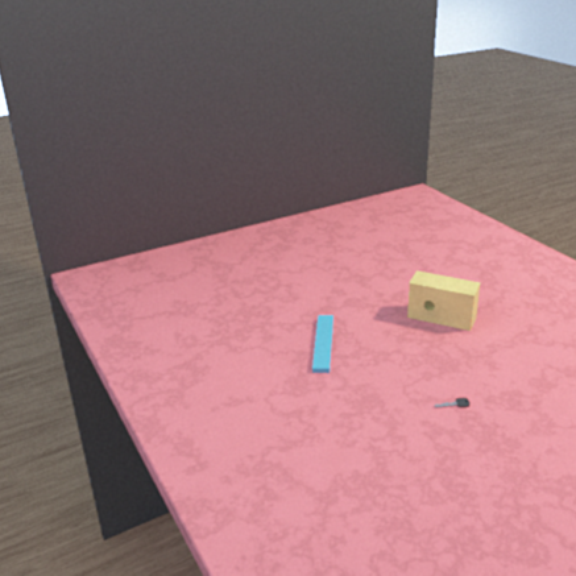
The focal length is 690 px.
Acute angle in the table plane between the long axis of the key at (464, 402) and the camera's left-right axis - 7°
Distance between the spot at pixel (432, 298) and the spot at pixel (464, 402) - 22 centimeters
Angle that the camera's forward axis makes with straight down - 60°
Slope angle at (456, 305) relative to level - 90°
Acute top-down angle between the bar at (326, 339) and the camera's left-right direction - 85°
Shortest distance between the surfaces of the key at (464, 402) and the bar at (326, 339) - 17 centimeters
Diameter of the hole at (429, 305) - 2 centimeters
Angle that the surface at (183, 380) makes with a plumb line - 90°
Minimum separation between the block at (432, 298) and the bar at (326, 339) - 13 centimeters
